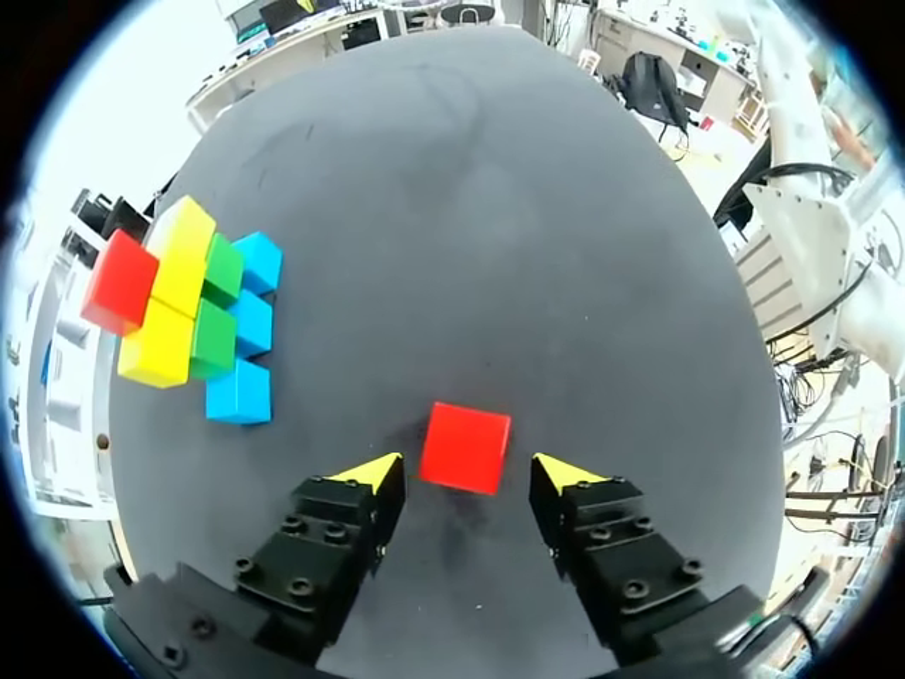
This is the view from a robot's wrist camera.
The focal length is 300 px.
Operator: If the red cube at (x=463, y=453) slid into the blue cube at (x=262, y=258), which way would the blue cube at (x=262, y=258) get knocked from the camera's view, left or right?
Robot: left
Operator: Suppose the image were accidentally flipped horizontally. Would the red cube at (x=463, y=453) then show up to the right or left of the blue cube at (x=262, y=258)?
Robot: left
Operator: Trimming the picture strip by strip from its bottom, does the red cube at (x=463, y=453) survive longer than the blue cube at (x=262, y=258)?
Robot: no
